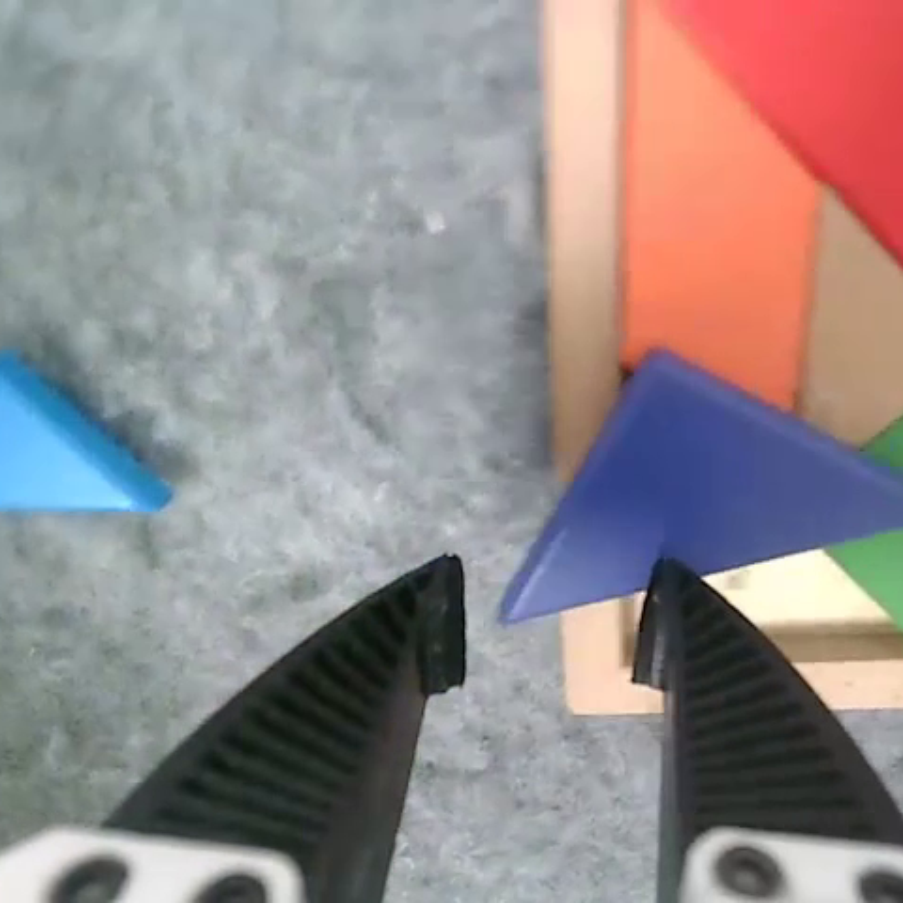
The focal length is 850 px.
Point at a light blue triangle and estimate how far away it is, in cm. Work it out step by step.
Location: (10, 446)
Opposite edges: (41, 377), (41, 510)
Apparent size = 510 − 377 = 133 px
Physical size ≈ 2.1 cm
Distance from the camera = focal length × physical size / apparent size = 850 × 2.1 / 133 = 13.4 cm
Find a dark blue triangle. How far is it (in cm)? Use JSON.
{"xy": [698, 475], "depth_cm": 12.0}
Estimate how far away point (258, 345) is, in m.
0.135
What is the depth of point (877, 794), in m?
0.084
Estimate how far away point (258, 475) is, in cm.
14.3
